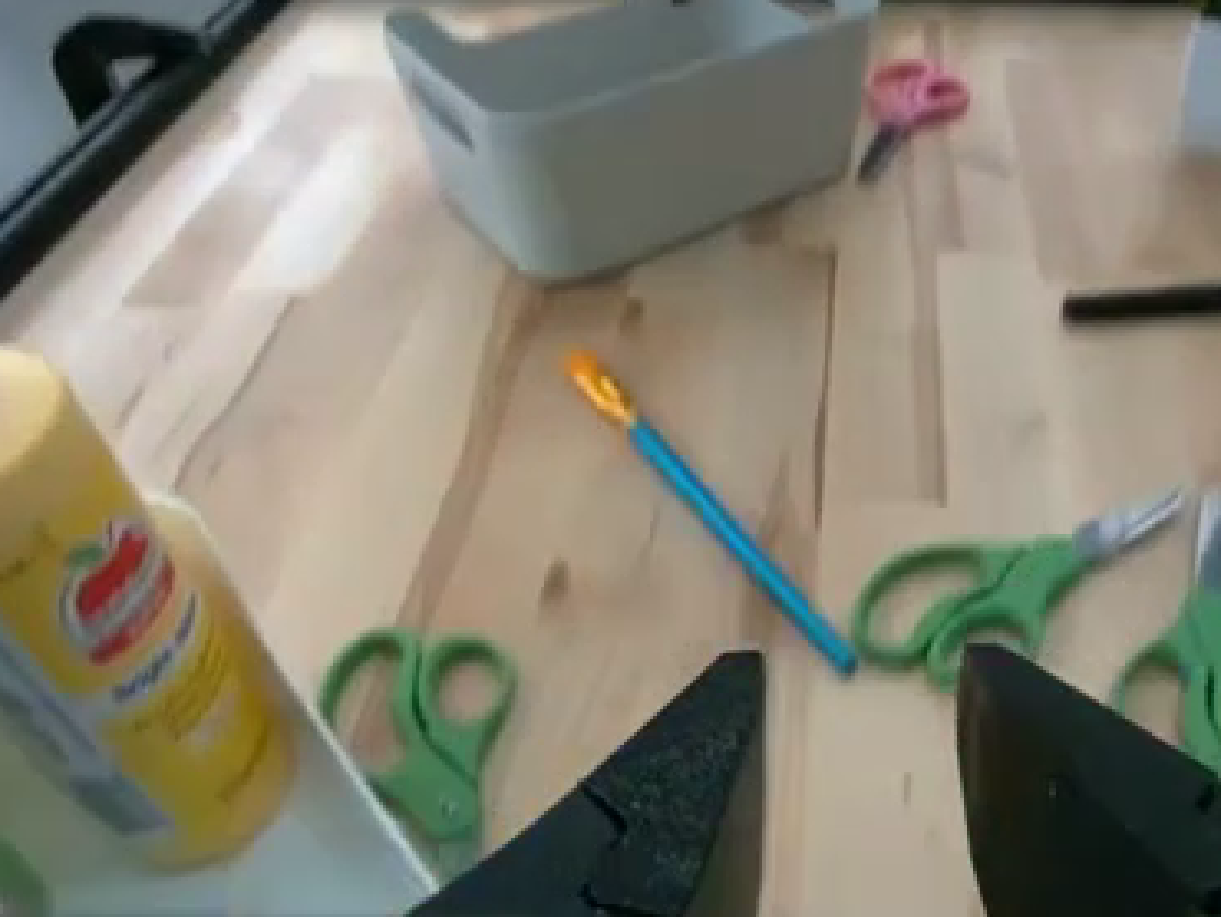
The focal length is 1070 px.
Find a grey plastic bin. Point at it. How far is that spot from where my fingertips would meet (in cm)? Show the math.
Where the fingertips would meet: at (864, 691), depth ≈ 11.0 cm
Grey plastic bin: at (641, 117), depth ≈ 41.9 cm
Ahead = object depth - fingertip depth = 41.9 - 11.0 = 30.9 cm
Right of the fingertips ≈ -5.8 cm
Down from the fingertips ≈ -17.1 cm
Total distance = √(ahead² + right² + down²) = √(30.9² + (-5.8)² + (-17.1)²) = 35.8 cm
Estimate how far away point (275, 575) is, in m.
0.350
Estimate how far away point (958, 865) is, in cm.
27.9
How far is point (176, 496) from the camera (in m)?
0.376
